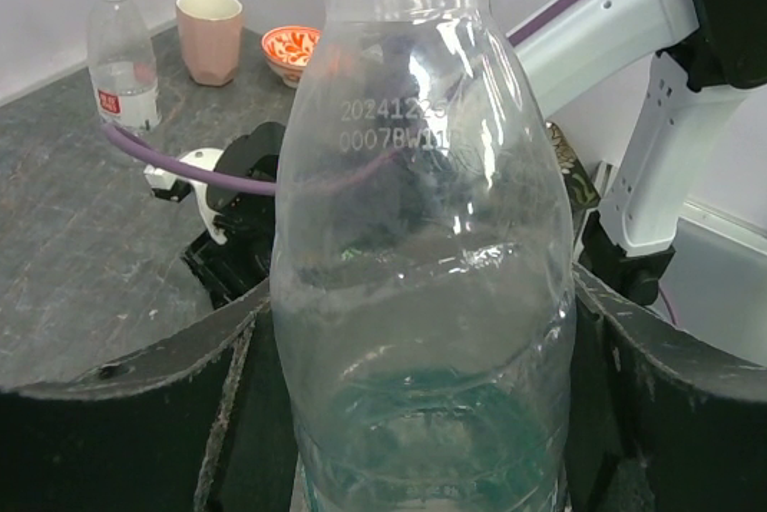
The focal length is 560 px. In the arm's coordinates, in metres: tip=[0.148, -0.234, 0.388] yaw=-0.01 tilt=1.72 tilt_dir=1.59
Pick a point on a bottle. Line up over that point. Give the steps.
Bottle: at (426, 237)
Spot straight below the gripper: below the picture
Error right in the picture ≈ -0.012 m
Error up in the picture ≈ -0.041 m (measured in the arm's xy plane; from this camera angle, the point appears above the landing spot)
Picture right, in the arm's axes = (cos(yaw), sin(yaw)) = (cos(-0.01), sin(-0.01)) = (1.000, -0.010)
Picture up, in the arm's axes = (-sin(yaw), cos(yaw)) = (0.010, 1.000)
Move = error right × picture right + error up × picture up = -0.012 × (1.000, -0.010) + (-0.041) × (0.010, 1.000) = (-0.012, -0.041) m
New position = tip + move = (0.148, -0.234) + (-0.012, -0.041) = (0.136, -0.275) m
Length of the move = √((-0.012)² + (-0.041)²) = 0.043 m
Already lined up (within 0.02 m)? 0.043 ≥ 0.02, so no
